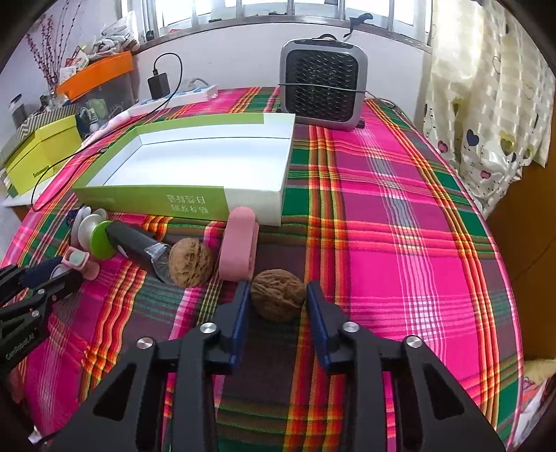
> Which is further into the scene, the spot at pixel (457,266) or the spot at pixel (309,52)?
the spot at pixel (309,52)
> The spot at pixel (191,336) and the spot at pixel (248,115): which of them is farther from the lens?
the spot at pixel (248,115)
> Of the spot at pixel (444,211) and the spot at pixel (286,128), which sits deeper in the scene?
the spot at pixel (286,128)
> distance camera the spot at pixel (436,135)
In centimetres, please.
47.5 cm
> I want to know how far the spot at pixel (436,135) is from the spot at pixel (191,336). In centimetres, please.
75.2 cm
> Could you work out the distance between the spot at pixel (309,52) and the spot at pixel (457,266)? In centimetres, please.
28.3 cm
